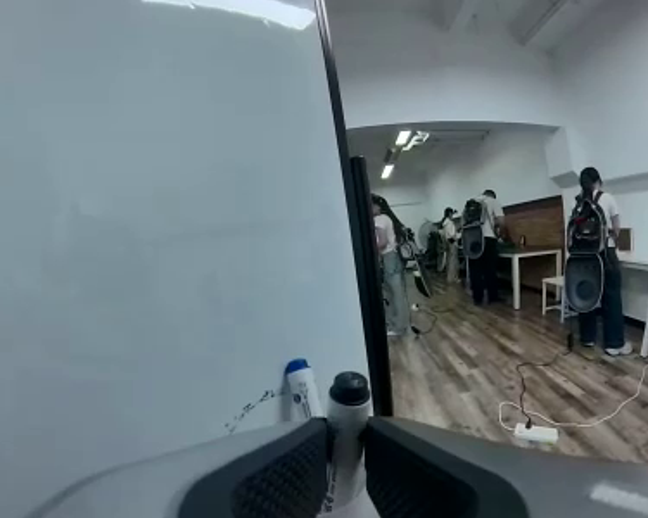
**What's the spatial distance between the spot at (555, 341) and the blue cap @ (298, 365)? Tell me briefly.**
~284.8 cm

**What's the straight distance from the spot at (263, 401) over to the black cap @ (349, 389)? Tell me briefly.**
Around 7.2 cm, point to point.

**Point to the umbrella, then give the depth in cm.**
I'd need a view that shows the umbrella, and this one doesn't.

